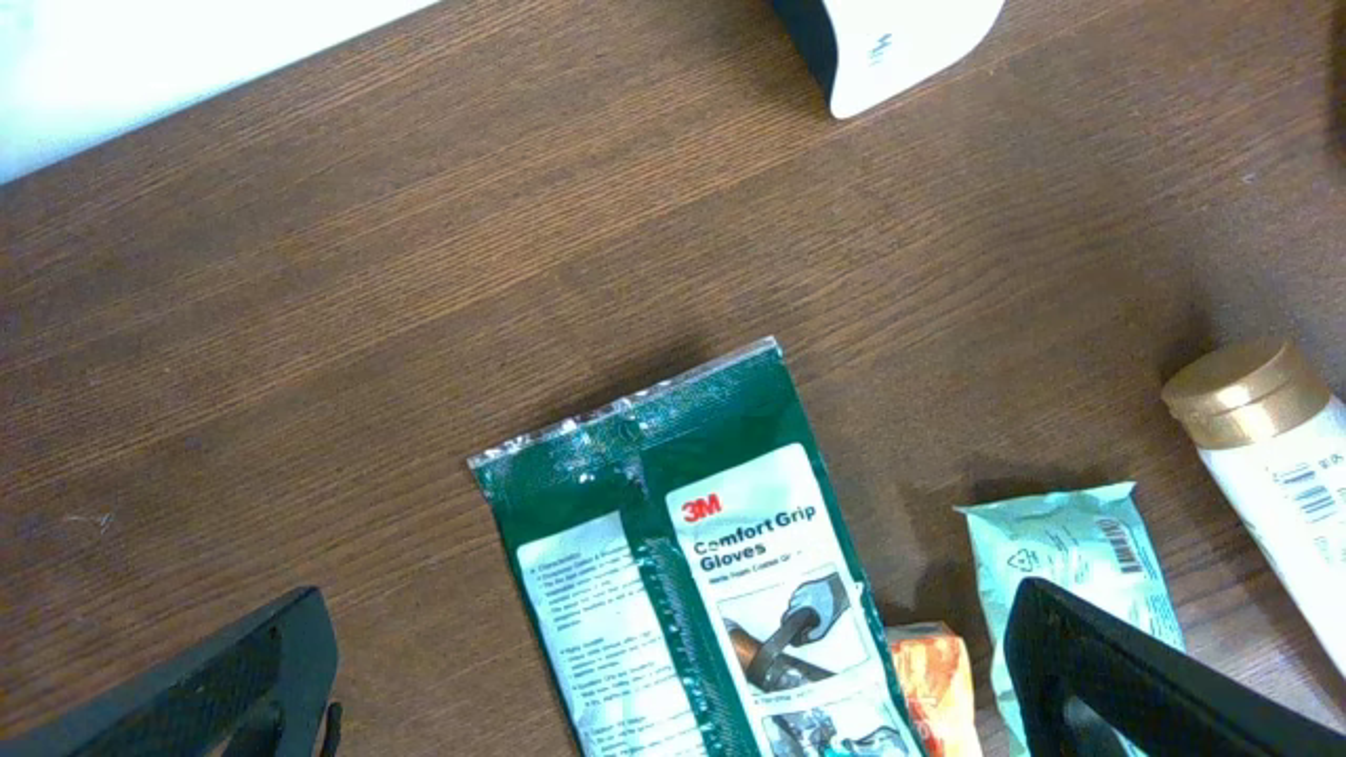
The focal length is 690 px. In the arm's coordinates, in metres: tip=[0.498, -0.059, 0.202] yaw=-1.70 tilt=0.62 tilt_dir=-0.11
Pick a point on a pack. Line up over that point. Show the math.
Pack: pixel (684, 564)
Spot straight below the gripper: (679, 539)
Error right in the image ≈ 0.002 m
Error up in the image ≈ -0.010 m
Image right, in the arm's axes = (cos(yaw), sin(yaw)) = (cos(-1.70), sin(-1.70)) = (-0.129, -0.992)
Image up, in the arm's axes = (-sin(yaw), cos(yaw)) = (0.992, -0.129)
Move = error right · image right + error up · image up = 0.002 · (-0.129, -0.992) + (-0.010) · (0.992, -0.129) = (-0.010, -0.001) m
Goal = tip + move = (0.498, -0.059) + (-0.010, -0.001) = (0.488, -0.060) m
Length of the move = √((-0.010)² + (-0.001)²) = 0.010 m
Lined up before moving (within 0.02 m)? 0.010 < 0.02, so yes
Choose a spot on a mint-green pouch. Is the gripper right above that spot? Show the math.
Mint-green pouch: pixel (1067, 537)
Spot straight below the gripper: (679, 539)
Error right in the image ≈ 0.157 m
Error up in the image ≈ 0.001 m
Image right, in the arm's axes = (cos(yaw), sin(yaw)) = (cos(-1.70), sin(-1.70)) = (-0.129, -0.992)
Image up, in the arm's axes = (-sin(yaw), cos(yaw)) = (0.992, -0.129)
Move = error right · image right + error up · image up = 0.157 · (-0.129, -0.992) + 0.001 · (0.992, -0.129) = (-0.019, -0.156) m
Goal = tip + move = (0.498, -0.059) + (-0.019, -0.156) = (0.479, -0.215) m
Length of the move = √((-0.019)² + (-0.156)²) = 0.157 m
Lined up (within 0.02 m)? 0.157 ≥ 0.02, so no
